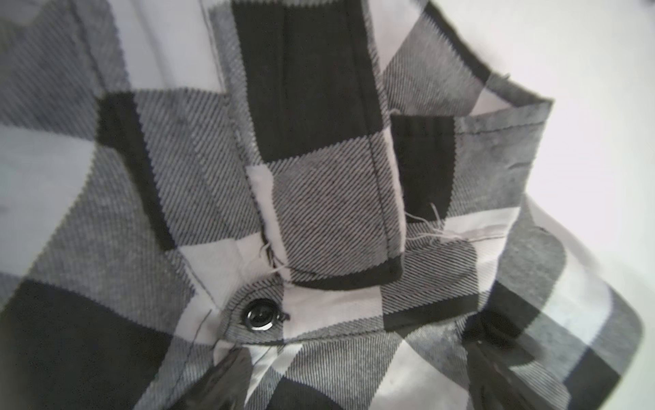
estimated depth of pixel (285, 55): 8 centimeters.
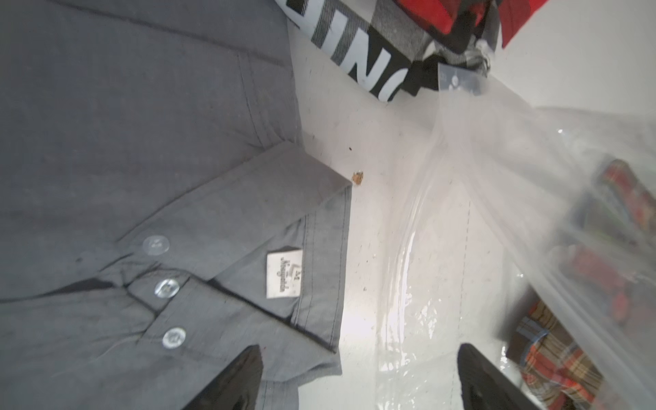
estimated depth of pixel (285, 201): 15 centimeters.
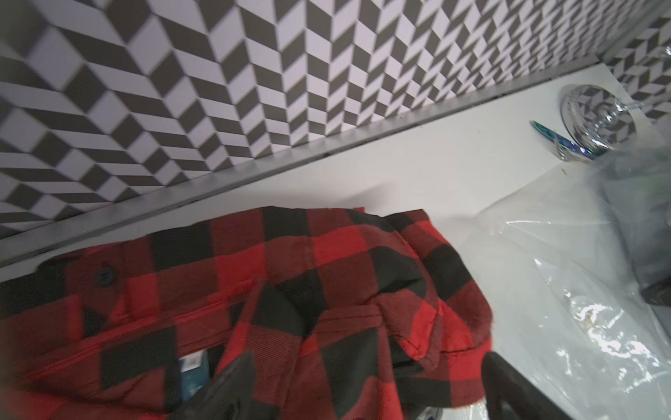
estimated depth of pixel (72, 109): 16 centimeters.
